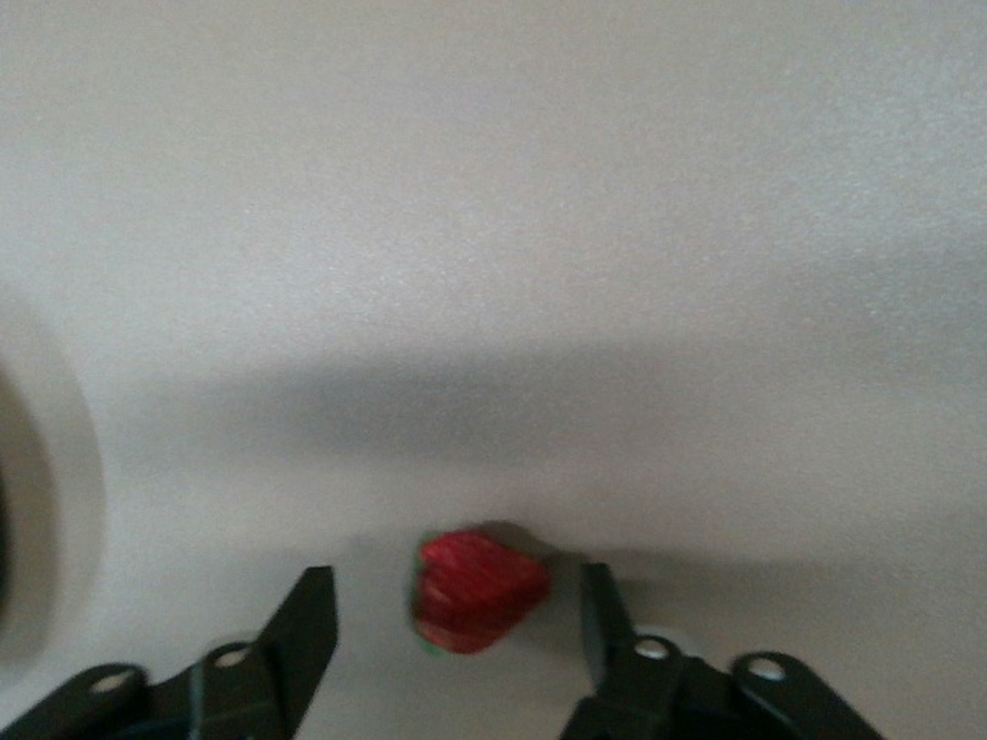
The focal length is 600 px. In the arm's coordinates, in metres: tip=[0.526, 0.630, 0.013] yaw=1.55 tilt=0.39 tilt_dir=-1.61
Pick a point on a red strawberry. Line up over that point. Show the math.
Red strawberry: at (481, 586)
Where the gripper would land: (458, 589)
Gap right in the image ≈ 0.009 m
Gap up in the image ≈ 0.005 m
Image right, in the arm's axes = (cos(yaw), sin(yaw)) = (cos(1.55), sin(1.55)) = (0.021, 1.000)
Image up, in the arm's axes = (-sin(yaw), cos(yaw)) = (-1.000, 0.021)
Move = gap right * image right + gap up * image up = 0.009 * (0.021, 1.000) + 0.005 * (-1.000, 0.021) = (-0.005, 0.009) m
New position = tip + move = (0.526, 0.630) + (-0.005, 0.009) = (0.521, 0.639) m
Distance to move = sqrt((-0.005)^2 + 0.009^2) = 0.010 m
Lined up before the move (within 0.02 m)? 0.010 < 0.02, so yes
